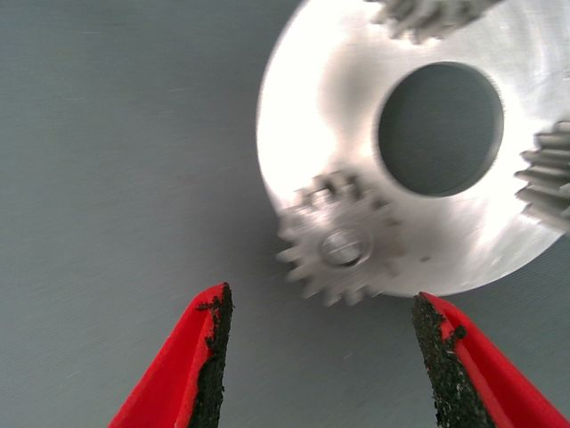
estimated 3D distance, point <216, 196> to point <61, 343>: 10 centimetres.
nearer item, point <429, 82> vs point <332, 323>: Point <429, 82>.
point <246, 226> camera depth: 14 centimetres.
depth at point <314, 133>: 13 centimetres.
farther object (point <394, 251> | point <61, 343>): Point <61, 343>.
